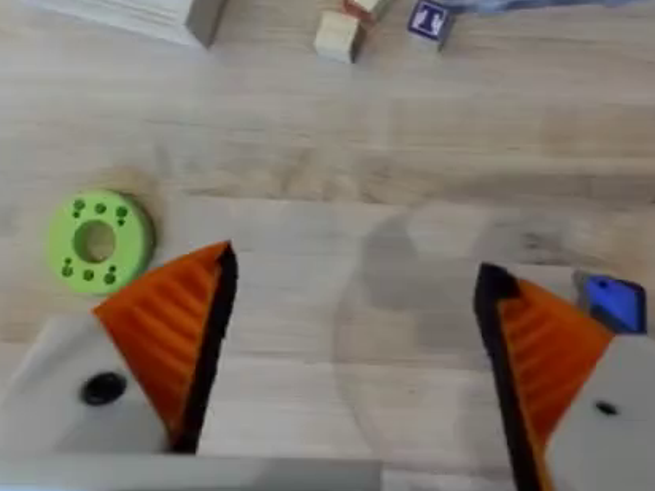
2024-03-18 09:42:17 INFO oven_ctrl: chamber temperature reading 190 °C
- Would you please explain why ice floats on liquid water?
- Ice floats because it is less dense than liquid water.
- In the actual world, the spot at (616, 299) is how far from pixel (539, 118) in centimeters? Return JSON.
- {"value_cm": 15.9}
- Say whether pixel (480, 196) is located less than 20 centimetres from the camera that shot this. Return JSON.
- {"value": false}
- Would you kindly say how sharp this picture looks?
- Somewhat blurry and soft.
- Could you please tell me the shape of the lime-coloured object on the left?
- It is a round ring with a hole in the middle.
- Find the depth of pixel (539, 118). Measure in centimeters. Return JSON.
- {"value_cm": 47.9}
- How far from the camera would you say the spot at (616, 299) is in centimeters? Return JSON.
- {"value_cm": 43.8}
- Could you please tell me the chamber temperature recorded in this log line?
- 190 °C
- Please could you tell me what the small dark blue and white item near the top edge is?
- It appears to be a small block with a letter on it.
